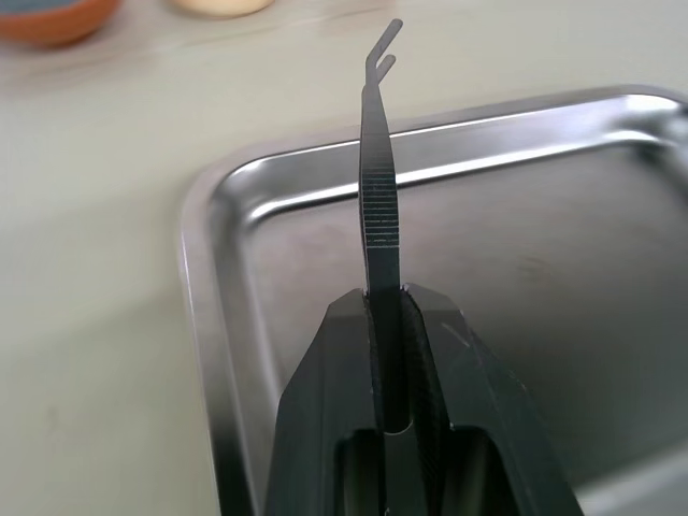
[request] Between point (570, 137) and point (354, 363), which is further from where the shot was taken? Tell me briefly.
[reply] That's point (570, 137).
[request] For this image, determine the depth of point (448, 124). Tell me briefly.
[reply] I'd estimate 26.0cm.
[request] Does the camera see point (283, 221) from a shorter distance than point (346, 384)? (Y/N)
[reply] N
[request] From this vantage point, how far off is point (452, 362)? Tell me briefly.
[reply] The camera is 6.6cm from point (452, 362).
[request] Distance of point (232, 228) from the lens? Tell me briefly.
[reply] Estimated at 21.3cm.
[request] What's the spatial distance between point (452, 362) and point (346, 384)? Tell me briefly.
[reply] They're about 1.7cm apart.
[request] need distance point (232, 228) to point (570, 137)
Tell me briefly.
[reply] Just about 22.6cm.
